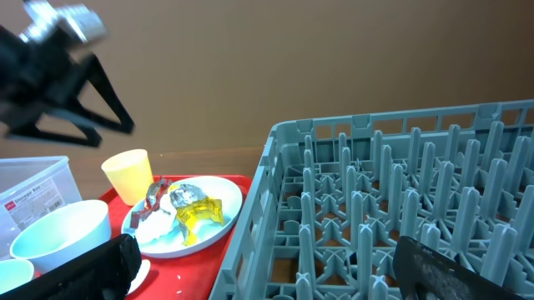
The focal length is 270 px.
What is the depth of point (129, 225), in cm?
40.2
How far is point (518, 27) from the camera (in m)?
0.479
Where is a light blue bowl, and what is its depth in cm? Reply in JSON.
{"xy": [17, 272], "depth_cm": 31.0}
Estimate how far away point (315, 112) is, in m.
0.602
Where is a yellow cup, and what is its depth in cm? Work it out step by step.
Position in the image: (127, 170)
Opposite edges: (114, 186), (149, 164)
Apparent span = √((149 − 114)² + (186 − 164)²) = 41 px
True span ≈ 6.6 cm
Distance = focal length × true span / apparent span = 270 × 6.6 / 41 = 43.5 cm
